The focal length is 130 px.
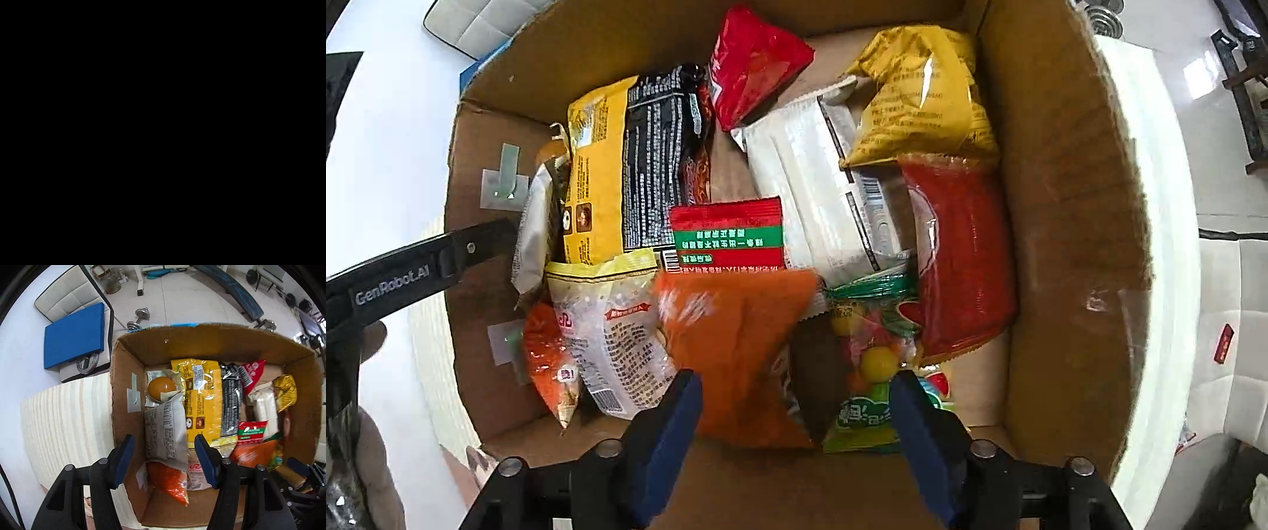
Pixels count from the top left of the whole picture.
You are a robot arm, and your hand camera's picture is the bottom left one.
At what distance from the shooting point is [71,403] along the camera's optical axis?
0.791 feet

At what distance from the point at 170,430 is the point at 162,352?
0.101 meters

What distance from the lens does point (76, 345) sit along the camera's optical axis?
457mm

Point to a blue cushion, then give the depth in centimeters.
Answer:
(75, 334), 44.1 centimeters

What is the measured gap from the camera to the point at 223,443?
15.3cm

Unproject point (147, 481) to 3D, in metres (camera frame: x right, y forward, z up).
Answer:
(-0.027, 0.172, -0.125)

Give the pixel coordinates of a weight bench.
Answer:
(234,287)

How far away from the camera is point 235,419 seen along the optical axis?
0.163m

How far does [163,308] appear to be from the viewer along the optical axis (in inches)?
35.81

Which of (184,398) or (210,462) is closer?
(210,462)

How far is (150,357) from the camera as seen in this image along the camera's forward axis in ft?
0.555

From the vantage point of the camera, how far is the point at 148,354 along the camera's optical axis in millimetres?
160

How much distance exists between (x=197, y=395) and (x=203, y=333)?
3.20 inches

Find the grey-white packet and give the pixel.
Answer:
(166,432)

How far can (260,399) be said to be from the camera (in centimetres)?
16.3

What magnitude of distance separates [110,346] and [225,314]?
1.048 m

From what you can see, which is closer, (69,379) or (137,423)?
(137,423)

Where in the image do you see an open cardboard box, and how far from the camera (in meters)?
[126, 379], 0.140 meters

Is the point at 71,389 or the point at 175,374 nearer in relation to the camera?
the point at 175,374

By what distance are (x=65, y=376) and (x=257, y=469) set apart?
873 mm

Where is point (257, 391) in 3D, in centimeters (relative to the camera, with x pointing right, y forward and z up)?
(15.8, 16.7, 2.0)

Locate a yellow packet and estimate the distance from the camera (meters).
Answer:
(203, 399), 0.162 meters
